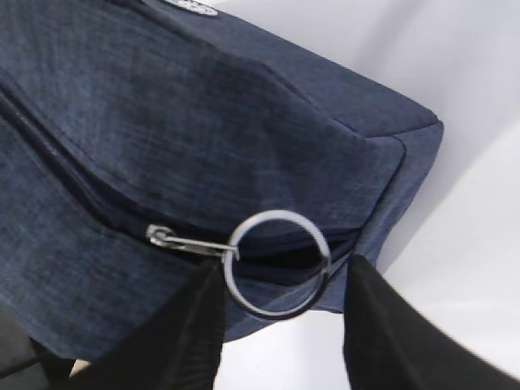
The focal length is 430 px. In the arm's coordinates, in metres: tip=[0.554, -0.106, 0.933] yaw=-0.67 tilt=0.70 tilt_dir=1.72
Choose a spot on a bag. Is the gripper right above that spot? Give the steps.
Bag: pixel (165, 115)
Where the gripper would land: (418, 245)
Error right in the picture ≈ -0.021 m
Error up in the picture ≈ 0.046 m
Picture right, in the arm's axes = (cos(yaw), sin(yaw)) = (cos(-0.67), sin(-0.67)) = (0.784, -0.621)
Picture up, in the arm's axes = (-sin(yaw), cos(yaw)) = (0.621, 0.784)
Move = error right × picture right + error up × picture up = -0.021 × (0.784, -0.621) + 0.046 × (0.621, 0.784) = (0.012, 0.049) m
New position = tip + move = (0.554, -0.106) + (0.012, 0.049) = (0.566, -0.057) m
Length of the move = √(0.012² + 0.049²) = 0.050 m
Lined up (within 0.02 m)? 0.050 ≥ 0.02, so no
